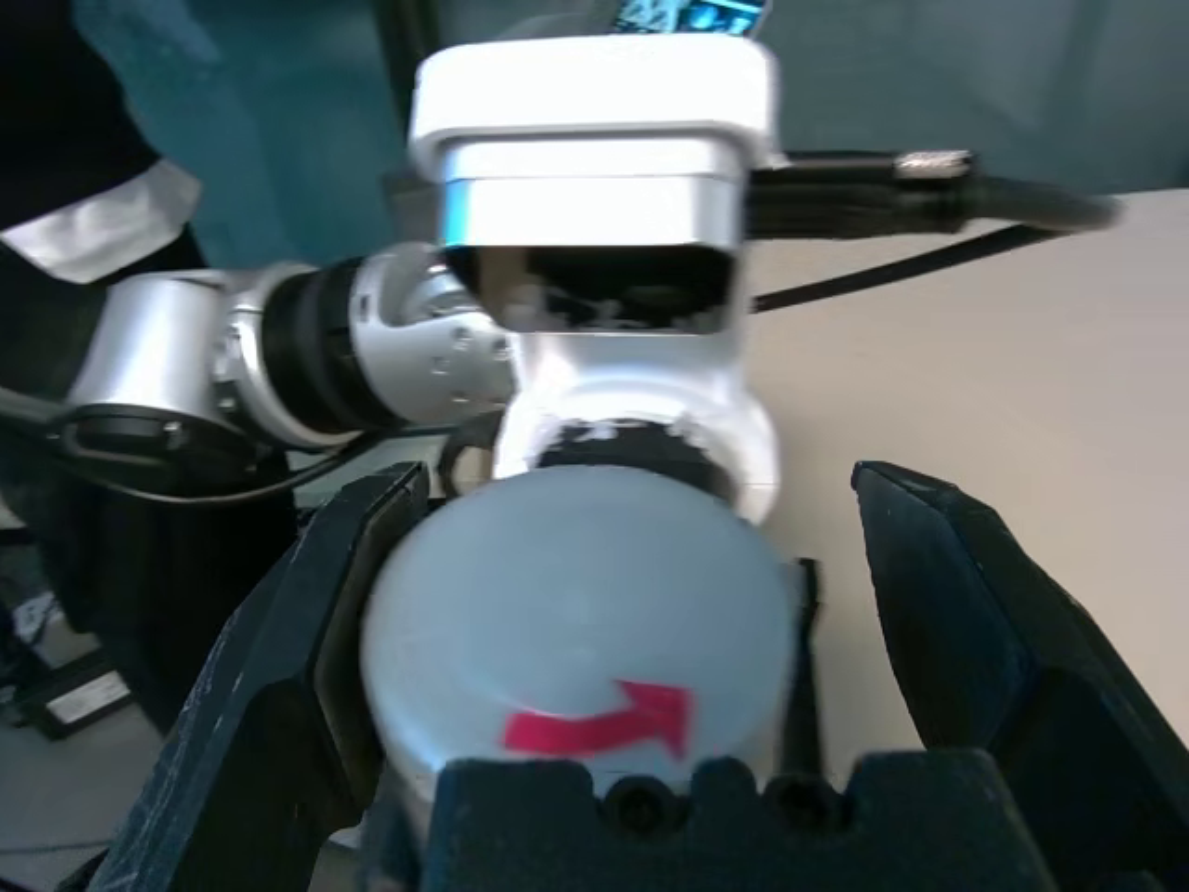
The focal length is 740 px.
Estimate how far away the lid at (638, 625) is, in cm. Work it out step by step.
Actual size: about 5.6 cm
Endpoints: (365, 682), (800, 592)
Size in the image = sqrt((800 - 365)^2 + (682 - 592)^2) = 444 px
Distance from the camera = focal length * actual size / size in the image = 740 * 5.6 / 444 = 9.3 cm
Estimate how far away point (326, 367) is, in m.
0.23
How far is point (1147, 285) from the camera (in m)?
0.49
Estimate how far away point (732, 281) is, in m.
0.12
